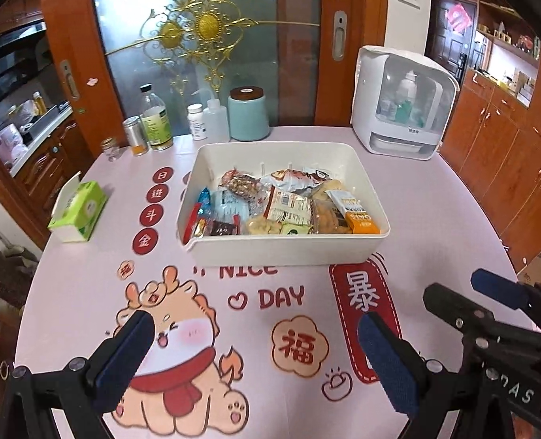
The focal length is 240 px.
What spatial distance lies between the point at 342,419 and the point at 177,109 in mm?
828

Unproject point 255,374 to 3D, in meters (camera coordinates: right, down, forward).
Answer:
(-0.016, 0.201, 0.270)

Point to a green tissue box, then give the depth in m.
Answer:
(79, 210), 0.386 m

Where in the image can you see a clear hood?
(403,103)

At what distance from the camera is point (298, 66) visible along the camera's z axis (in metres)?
0.60

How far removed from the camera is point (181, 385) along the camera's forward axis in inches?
9.94

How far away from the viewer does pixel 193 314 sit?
1.067ft

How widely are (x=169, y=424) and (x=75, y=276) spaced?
1.086ft

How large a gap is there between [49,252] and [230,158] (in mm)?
483

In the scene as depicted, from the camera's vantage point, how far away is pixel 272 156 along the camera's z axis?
1.624 ft

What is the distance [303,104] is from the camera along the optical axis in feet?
2.29

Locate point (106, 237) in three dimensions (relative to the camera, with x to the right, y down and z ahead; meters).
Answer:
(-0.336, 0.030, 0.418)

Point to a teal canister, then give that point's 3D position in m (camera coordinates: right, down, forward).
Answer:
(249, 113), at (-0.049, -0.269, 0.572)

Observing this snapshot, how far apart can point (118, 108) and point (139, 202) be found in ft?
1.17

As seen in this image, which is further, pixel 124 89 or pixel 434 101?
pixel 124 89

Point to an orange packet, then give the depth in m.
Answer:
(364, 224), 0.351 m

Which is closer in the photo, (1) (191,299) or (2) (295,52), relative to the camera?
(1) (191,299)

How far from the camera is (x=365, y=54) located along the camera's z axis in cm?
47.6

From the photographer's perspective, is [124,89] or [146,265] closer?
[146,265]

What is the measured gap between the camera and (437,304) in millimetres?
113

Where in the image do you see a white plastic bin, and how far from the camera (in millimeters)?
[287,251], 345 millimeters

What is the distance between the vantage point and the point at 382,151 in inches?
23.84
